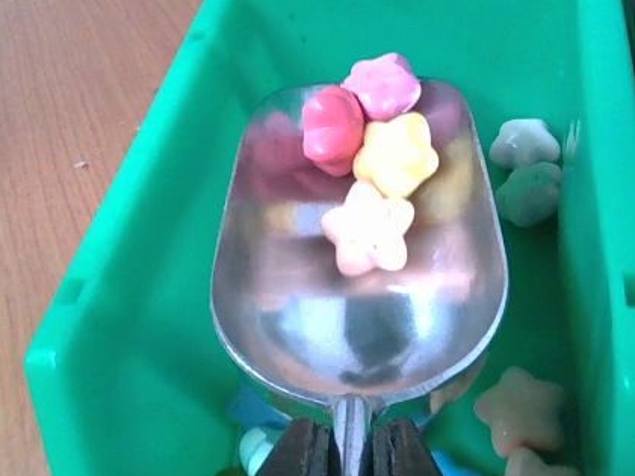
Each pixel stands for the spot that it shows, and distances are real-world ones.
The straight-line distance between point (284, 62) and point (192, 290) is 0.091 m.
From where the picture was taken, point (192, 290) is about 0.160 m away.
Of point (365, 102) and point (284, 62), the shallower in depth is point (365, 102).
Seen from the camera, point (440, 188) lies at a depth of 0.139 m.
